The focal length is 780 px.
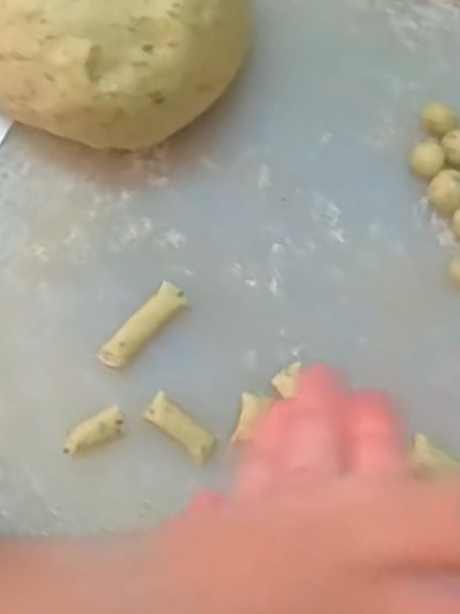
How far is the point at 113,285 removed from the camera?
0.930 ft

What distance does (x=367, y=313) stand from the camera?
0.29 metres

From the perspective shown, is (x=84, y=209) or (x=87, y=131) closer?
(x=87, y=131)

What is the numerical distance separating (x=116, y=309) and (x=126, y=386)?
0.092 ft

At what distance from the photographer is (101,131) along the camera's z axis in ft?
0.85

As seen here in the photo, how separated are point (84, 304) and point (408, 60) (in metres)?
0.16

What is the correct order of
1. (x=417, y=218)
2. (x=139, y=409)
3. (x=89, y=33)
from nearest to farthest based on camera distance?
(x=89, y=33), (x=139, y=409), (x=417, y=218)

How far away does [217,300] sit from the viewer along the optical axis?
289mm

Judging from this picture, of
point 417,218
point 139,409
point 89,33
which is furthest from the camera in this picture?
point 417,218

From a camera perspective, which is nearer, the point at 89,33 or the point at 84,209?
the point at 89,33

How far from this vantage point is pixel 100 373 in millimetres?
276

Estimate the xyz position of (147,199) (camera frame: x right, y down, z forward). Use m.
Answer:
(-0.031, -0.041, 0.294)

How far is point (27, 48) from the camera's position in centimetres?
24.3

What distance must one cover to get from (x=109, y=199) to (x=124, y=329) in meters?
0.05

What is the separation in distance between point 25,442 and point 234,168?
126 mm

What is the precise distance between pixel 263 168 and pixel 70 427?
120 millimetres

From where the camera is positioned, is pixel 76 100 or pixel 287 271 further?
pixel 287 271

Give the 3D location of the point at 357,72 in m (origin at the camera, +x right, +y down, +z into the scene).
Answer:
(0.052, -0.095, 0.310)

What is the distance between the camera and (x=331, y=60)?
30.9 centimetres

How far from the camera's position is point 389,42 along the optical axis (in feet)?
1.03

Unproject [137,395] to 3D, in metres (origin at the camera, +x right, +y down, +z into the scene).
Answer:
(-0.032, 0.030, 0.276)

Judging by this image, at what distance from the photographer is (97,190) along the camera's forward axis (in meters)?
0.29
